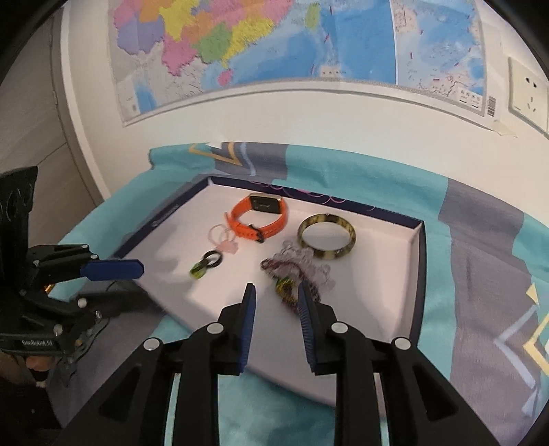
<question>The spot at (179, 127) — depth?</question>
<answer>0.417 m</answer>
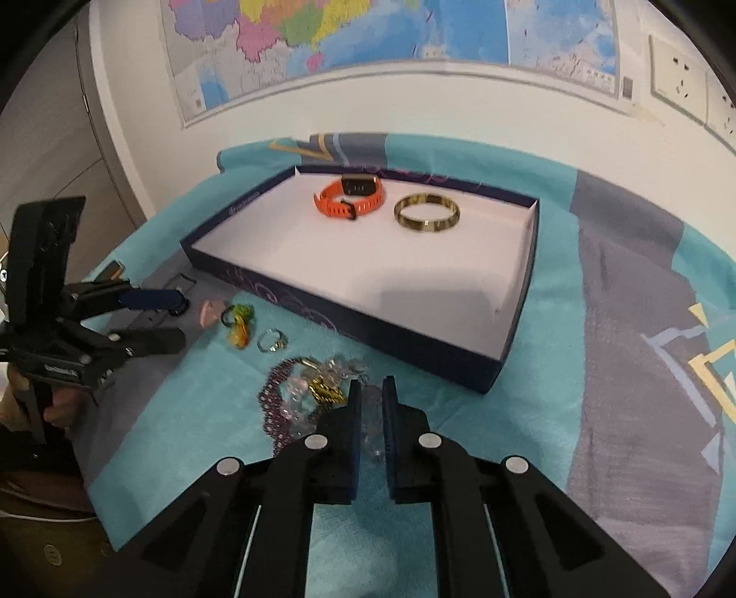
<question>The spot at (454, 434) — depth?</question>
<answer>0.125 m</answer>
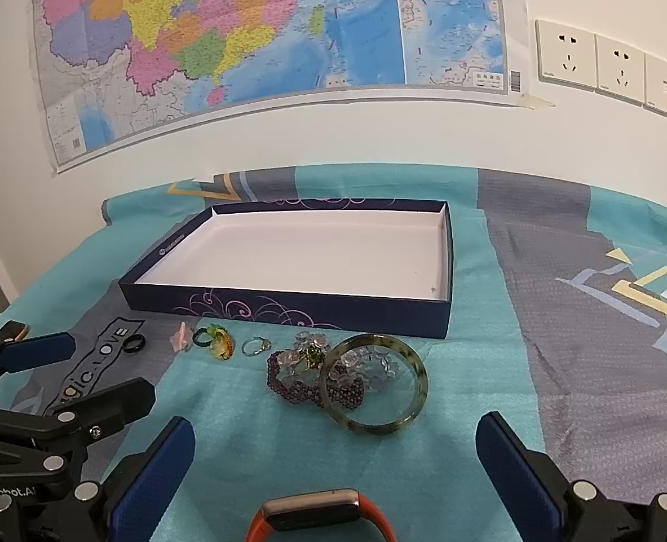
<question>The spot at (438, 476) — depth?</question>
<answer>0.143 m</answer>
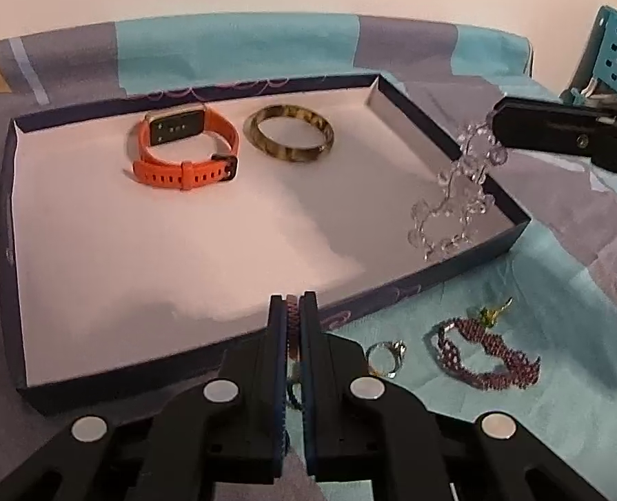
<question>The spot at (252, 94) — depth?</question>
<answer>0.300 m</answer>
